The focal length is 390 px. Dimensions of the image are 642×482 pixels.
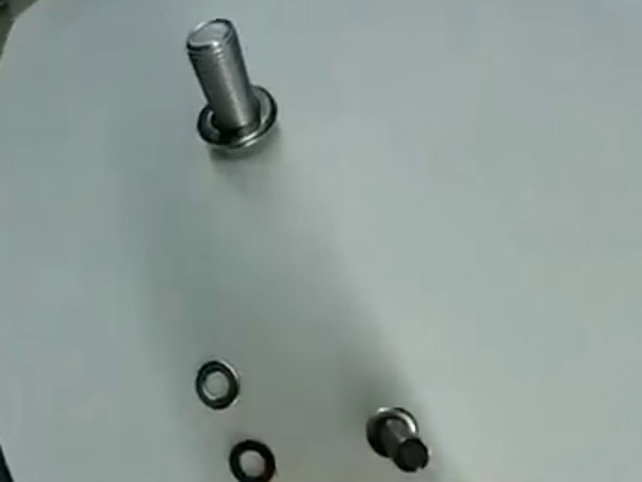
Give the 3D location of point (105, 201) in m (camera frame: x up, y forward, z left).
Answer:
(0.025, 0.186, 0.115)

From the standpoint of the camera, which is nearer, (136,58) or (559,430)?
(559,430)

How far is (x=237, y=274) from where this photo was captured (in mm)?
164

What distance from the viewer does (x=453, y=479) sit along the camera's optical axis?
4.95 inches

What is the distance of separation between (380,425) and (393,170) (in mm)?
111

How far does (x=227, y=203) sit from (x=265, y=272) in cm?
3.9

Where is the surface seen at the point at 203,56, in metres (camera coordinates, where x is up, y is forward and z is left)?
(0.071, 0.134, 0.046)

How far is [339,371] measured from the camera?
0.146m

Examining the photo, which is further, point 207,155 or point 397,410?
point 207,155

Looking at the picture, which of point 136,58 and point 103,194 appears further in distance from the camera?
point 136,58

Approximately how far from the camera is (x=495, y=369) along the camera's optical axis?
14.0 centimetres

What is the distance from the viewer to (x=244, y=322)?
156 mm

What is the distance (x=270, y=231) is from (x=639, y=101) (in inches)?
9.89

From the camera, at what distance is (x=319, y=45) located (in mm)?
212

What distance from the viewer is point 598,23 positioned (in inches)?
8.84

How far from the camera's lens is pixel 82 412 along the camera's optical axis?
148 mm

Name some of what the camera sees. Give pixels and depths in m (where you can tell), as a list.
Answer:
- thin stud [397,436]
- thick stud [222,88]: 0.151 m

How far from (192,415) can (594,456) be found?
0.176 meters
